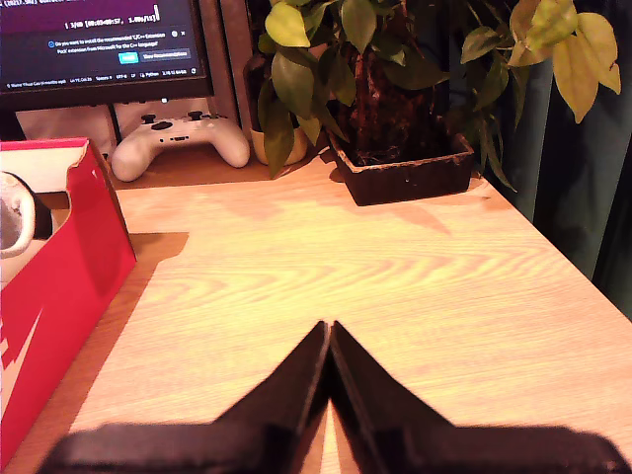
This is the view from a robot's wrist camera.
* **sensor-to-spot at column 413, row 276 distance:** 34.2 centimetres.
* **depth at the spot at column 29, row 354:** 25.0 centimetres.
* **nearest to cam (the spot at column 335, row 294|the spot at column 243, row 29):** The spot at column 335, row 294.
